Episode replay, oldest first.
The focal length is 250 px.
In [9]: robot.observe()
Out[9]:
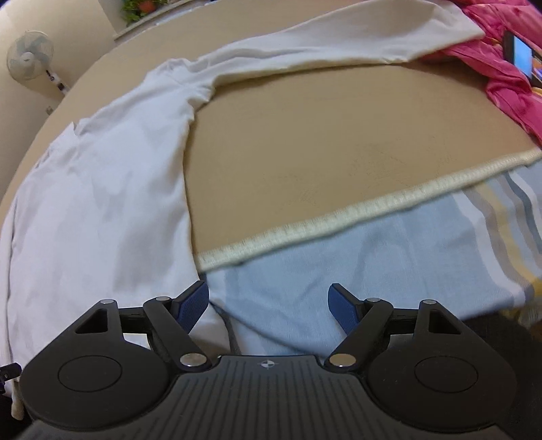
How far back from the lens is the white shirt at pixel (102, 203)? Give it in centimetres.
approximately 27.2 cm
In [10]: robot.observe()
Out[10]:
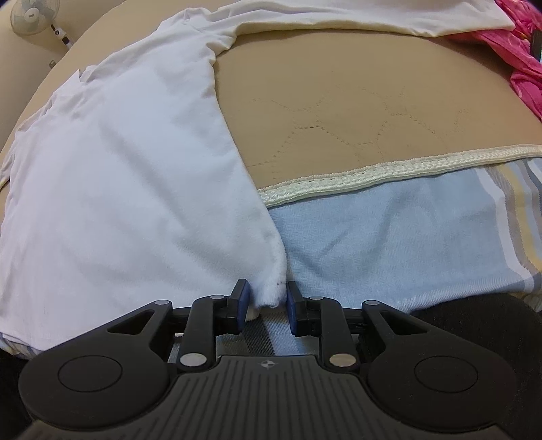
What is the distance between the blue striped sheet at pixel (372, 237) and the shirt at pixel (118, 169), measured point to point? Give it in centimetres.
approximately 24.1 cm
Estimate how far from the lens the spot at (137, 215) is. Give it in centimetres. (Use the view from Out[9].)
approximately 24.2 cm
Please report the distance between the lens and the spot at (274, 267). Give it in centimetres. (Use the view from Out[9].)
approximately 18.8 cm
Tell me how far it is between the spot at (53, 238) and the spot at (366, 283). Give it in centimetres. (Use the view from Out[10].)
approximately 32.0 cm
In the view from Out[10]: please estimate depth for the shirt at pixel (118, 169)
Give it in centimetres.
approximately 22.0 cm
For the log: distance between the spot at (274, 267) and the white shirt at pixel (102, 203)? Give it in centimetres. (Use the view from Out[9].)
approximately 24.2 cm
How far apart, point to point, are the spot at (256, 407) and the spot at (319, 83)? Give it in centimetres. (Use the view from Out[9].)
approximately 34.0 cm
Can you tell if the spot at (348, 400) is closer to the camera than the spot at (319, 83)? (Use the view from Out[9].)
yes
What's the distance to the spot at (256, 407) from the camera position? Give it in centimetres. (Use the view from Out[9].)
approximately 4.2 cm
